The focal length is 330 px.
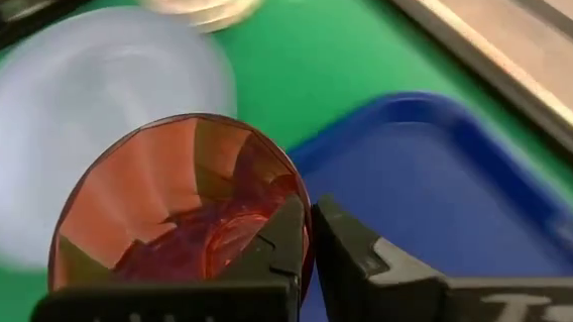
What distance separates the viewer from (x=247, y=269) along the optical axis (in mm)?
61

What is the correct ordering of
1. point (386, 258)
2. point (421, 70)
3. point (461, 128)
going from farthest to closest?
point (421, 70), point (461, 128), point (386, 258)

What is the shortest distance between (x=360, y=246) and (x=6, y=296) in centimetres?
32.9

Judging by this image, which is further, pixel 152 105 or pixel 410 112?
pixel 152 105

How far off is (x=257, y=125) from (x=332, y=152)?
2.87 inches

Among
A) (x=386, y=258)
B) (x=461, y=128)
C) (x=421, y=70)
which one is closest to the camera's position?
(x=386, y=258)

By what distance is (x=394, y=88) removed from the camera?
11.86 inches

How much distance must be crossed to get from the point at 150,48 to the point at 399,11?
0.839ft

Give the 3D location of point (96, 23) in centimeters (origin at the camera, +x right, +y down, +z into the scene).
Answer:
(-19.1, -13.8, 32.4)

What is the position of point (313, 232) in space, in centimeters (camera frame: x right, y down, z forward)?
(0.8, 2.1, 9.5)

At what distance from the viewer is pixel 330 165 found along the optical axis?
0.281 m

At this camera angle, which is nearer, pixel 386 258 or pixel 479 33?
pixel 386 258

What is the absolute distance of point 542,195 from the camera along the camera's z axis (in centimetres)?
23.8

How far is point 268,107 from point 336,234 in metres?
0.241

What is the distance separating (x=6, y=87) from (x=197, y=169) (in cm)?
30.7

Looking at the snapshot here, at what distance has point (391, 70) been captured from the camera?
309 millimetres

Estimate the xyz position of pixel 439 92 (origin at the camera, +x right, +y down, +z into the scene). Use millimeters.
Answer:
(138, -62, 296)

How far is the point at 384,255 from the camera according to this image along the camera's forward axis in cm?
6.7

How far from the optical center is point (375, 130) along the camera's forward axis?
0.938 ft

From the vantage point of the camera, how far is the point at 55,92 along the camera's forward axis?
0.323 meters

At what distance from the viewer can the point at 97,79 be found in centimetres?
32.9

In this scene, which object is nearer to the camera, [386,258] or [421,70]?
[386,258]

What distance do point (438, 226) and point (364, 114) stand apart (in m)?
0.106
